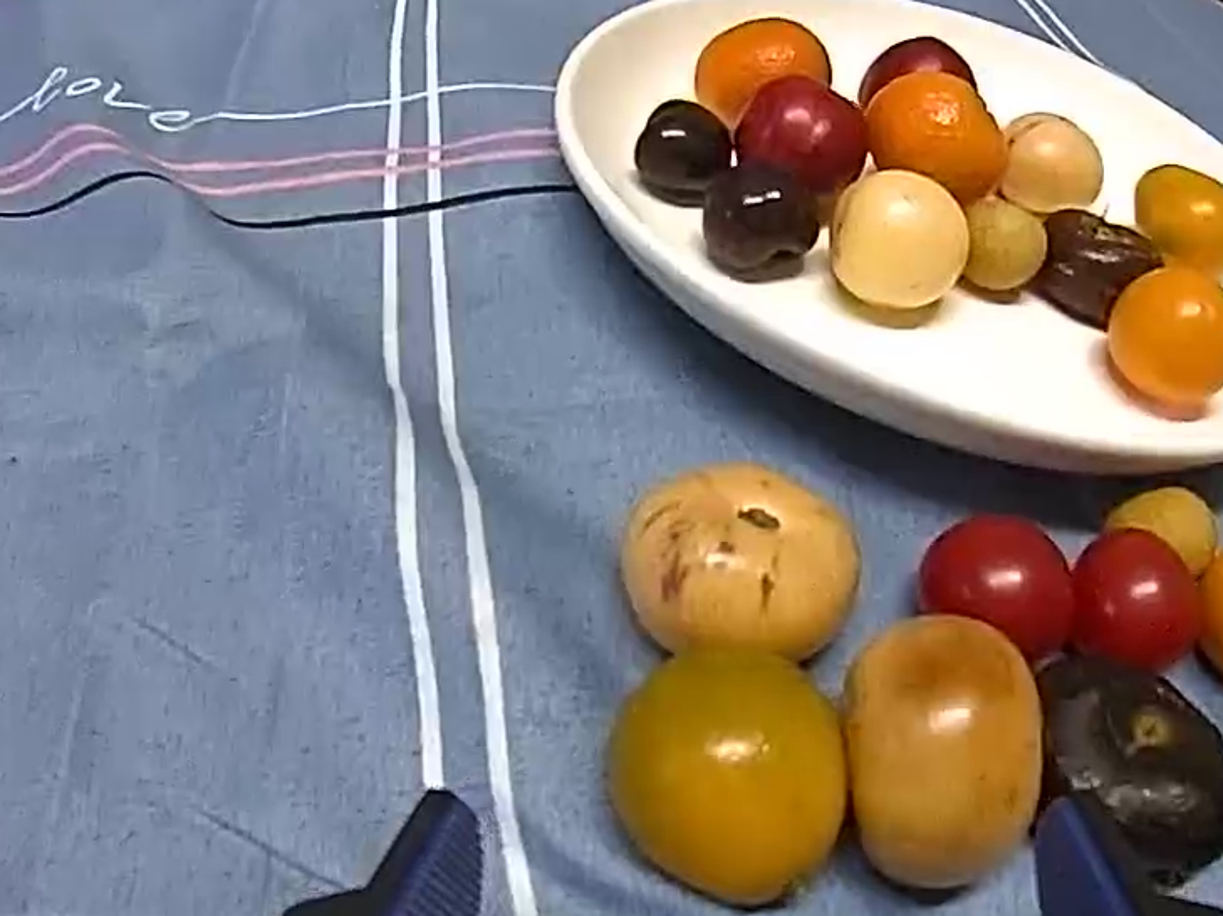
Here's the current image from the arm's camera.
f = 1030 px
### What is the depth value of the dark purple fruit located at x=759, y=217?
Estimated at 258 mm.

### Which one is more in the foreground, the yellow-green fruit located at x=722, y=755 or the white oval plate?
The yellow-green fruit.

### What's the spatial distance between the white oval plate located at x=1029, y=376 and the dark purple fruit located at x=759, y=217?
~83 mm

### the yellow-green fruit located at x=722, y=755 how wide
36 mm or so.

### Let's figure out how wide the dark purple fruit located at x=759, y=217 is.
It measures about 30 mm.

